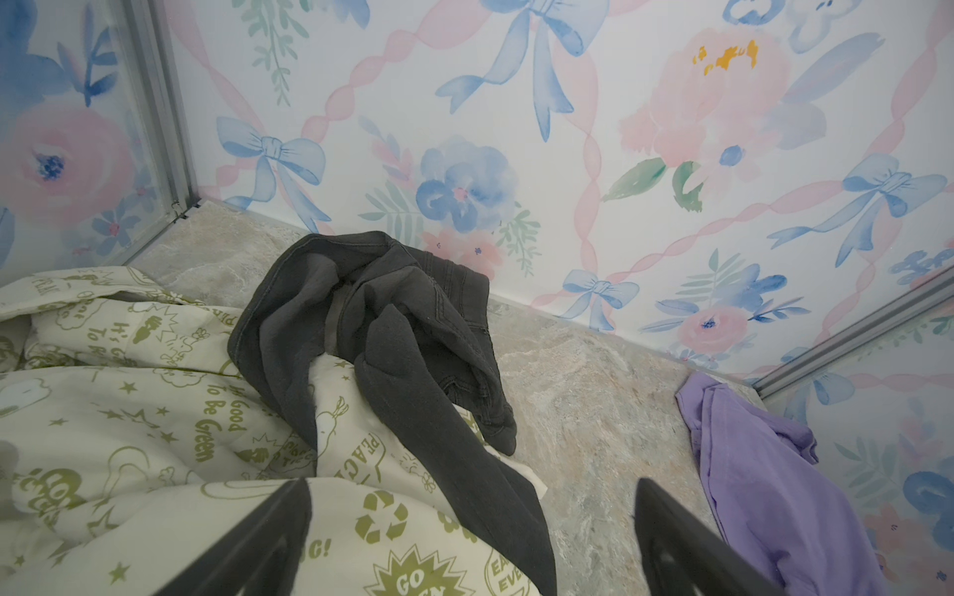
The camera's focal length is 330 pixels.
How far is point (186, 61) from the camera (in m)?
0.403
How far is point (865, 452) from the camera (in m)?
0.612
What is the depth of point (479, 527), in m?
0.269
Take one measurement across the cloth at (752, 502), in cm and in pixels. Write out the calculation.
Physical size ≈ 17.4 cm
Opposite edges: (717, 522), (815, 469)
Size in the image = √((815 − 717)² + (522 − 469)²) = 111 px
